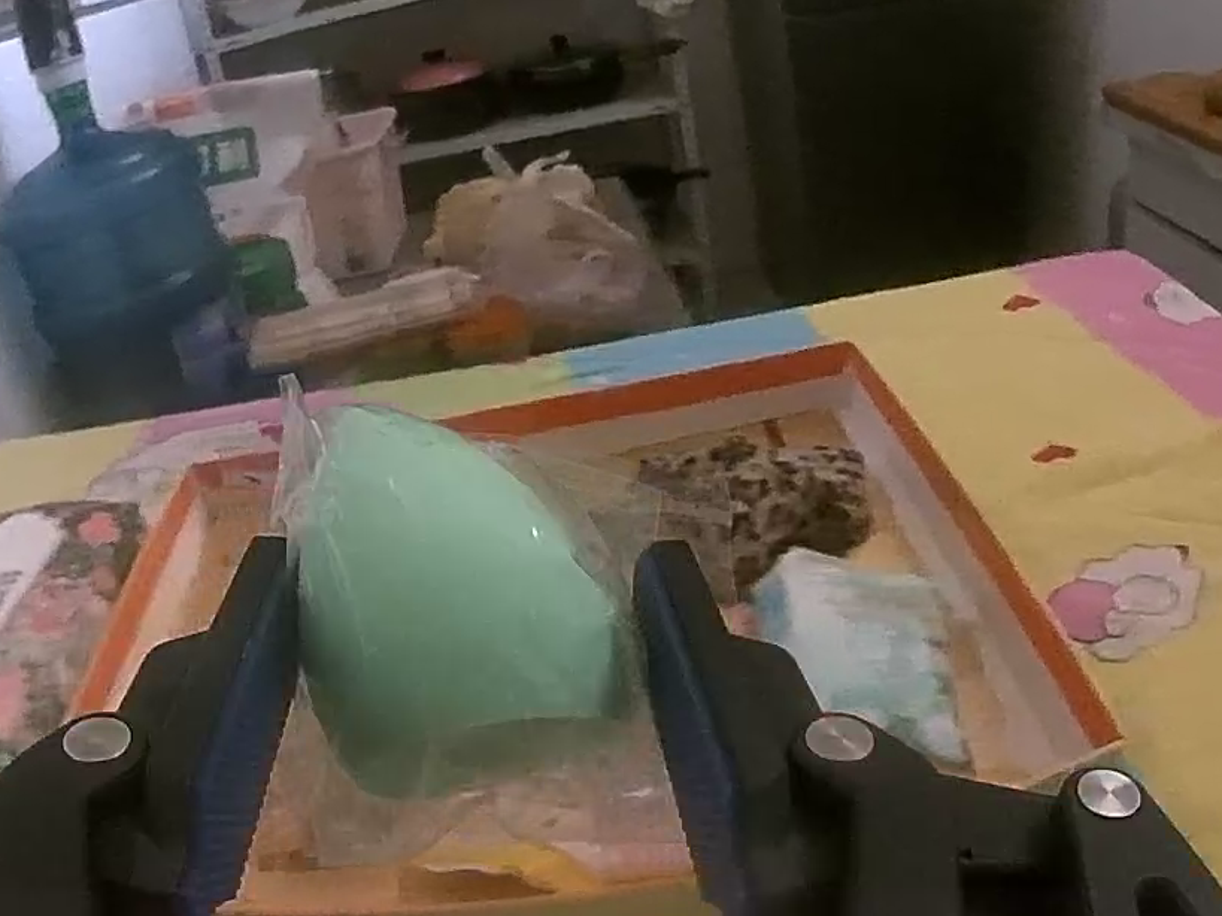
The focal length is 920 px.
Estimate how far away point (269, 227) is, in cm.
134.1
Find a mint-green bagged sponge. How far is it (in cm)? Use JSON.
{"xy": [454, 616], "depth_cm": 10.0}
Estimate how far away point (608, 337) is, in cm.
110.0
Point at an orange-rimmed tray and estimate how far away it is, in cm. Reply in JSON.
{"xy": [975, 591], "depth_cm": 25.4}
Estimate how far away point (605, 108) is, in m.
1.934
